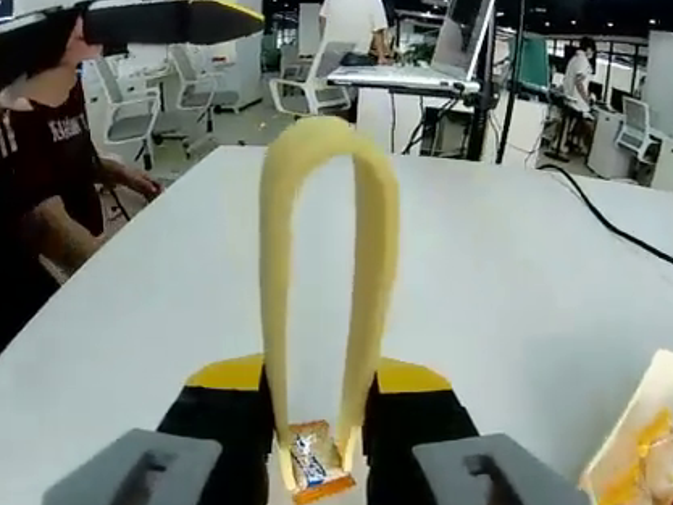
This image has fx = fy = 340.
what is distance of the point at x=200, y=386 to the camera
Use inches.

3.3 in

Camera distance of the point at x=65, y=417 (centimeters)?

12.1 cm

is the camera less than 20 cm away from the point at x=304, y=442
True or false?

true

